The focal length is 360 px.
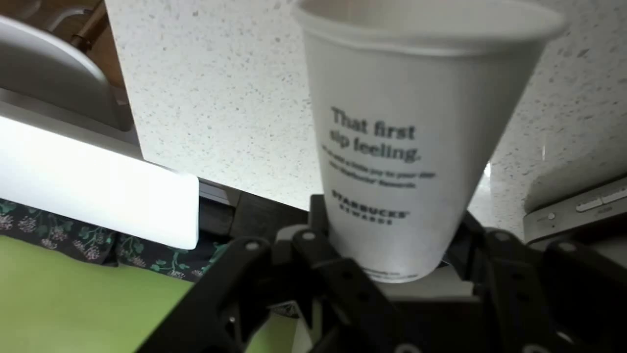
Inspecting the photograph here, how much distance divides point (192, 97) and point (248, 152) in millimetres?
78

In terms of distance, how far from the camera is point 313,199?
157mm

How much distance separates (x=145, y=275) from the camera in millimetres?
2002

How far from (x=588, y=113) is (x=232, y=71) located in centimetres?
23.1

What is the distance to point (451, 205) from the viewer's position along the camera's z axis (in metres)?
0.110

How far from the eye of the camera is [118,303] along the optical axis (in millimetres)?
1914

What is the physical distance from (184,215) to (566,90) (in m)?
1.097

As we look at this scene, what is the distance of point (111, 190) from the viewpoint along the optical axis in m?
1.058

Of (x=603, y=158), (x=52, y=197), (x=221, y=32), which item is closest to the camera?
(x=221, y=32)

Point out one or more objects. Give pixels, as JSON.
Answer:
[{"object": "cup", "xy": [406, 147]}]

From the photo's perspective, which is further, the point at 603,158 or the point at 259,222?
the point at 259,222

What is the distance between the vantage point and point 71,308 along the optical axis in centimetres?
184.4

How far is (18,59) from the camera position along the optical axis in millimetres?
775

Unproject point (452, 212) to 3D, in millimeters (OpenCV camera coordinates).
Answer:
(43, 11, 114)

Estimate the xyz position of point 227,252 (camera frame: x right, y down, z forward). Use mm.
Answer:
(-28, 24, 113)

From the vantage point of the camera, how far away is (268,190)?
1.341ft

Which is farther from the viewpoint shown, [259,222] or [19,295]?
[19,295]

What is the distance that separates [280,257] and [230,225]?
175.1 cm
